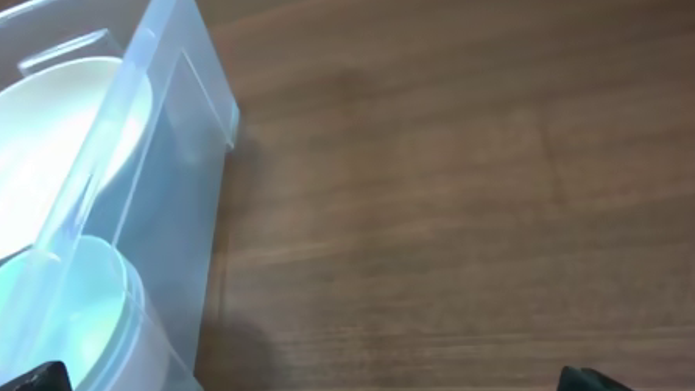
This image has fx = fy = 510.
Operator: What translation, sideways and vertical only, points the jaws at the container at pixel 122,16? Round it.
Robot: The offset is 6 inches to the left and 2 inches up.
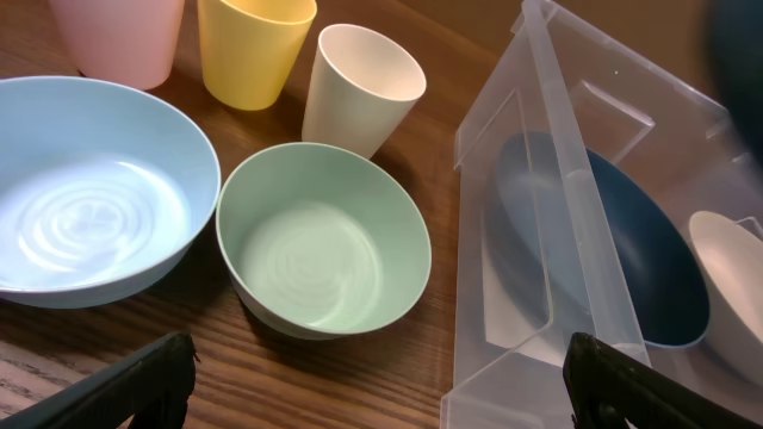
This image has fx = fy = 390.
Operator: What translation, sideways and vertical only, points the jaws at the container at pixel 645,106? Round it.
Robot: The offset is 10 inches to the right and 0 inches up.
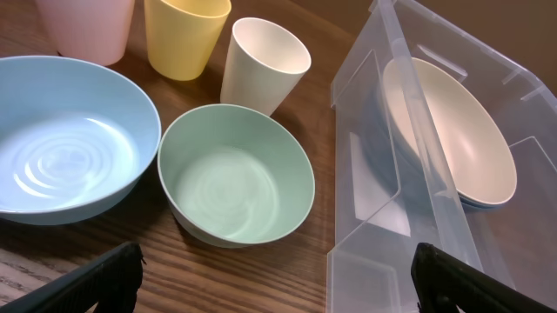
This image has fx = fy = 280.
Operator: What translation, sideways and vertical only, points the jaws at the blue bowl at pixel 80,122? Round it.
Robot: The offset is 6 inches to the left and 0 inches up.
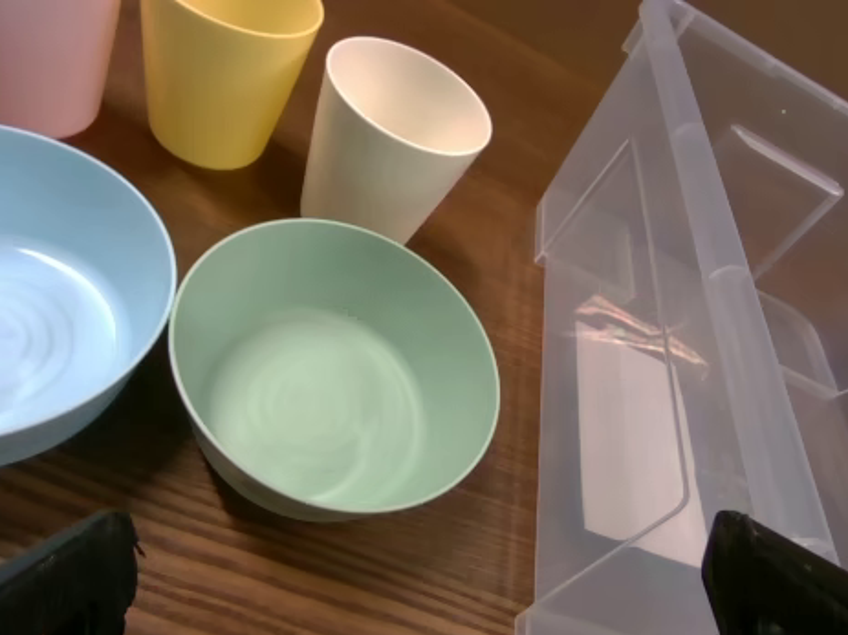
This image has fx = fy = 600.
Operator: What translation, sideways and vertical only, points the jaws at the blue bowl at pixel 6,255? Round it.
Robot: The offset is 6 inches to the left and 0 inches up.
